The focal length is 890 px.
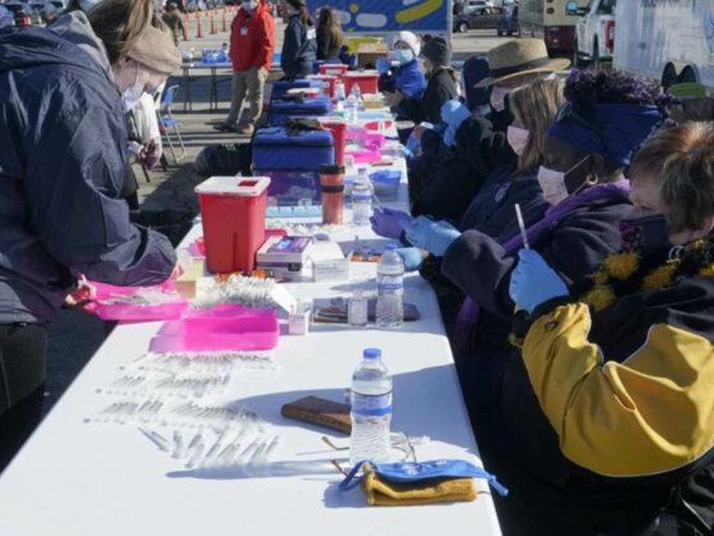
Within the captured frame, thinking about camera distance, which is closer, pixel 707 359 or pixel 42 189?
pixel 707 359

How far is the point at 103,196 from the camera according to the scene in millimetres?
2008

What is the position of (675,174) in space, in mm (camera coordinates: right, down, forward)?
(649, -191, 1816)

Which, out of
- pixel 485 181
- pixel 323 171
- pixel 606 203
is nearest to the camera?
pixel 606 203

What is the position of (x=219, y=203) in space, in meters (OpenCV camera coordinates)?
(-0.43, -0.20, 2.77)

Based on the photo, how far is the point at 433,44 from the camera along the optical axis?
742cm

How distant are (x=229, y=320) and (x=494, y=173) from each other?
6.05 ft

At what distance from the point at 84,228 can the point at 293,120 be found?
83.0 inches

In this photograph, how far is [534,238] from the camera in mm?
2387

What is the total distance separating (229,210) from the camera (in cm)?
278

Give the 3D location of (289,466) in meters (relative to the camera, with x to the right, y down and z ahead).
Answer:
(-0.13, 0.38, 1.71)

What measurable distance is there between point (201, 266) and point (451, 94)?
4.67m

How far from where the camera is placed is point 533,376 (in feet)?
5.83

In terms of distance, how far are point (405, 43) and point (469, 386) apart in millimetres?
6023

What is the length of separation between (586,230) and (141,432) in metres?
1.15

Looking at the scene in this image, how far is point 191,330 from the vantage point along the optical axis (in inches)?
89.5

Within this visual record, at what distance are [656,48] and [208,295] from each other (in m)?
11.1

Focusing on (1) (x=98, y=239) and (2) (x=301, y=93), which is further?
(2) (x=301, y=93)

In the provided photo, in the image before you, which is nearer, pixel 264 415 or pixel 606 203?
pixel 264 415

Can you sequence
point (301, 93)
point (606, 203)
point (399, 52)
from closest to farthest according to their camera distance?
1. point (606, 203)
2. point (301, 93)
3. point (399, 52)

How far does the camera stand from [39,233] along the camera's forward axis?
205 cm

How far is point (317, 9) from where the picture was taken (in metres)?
13.3

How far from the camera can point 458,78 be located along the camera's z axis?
25.1ft
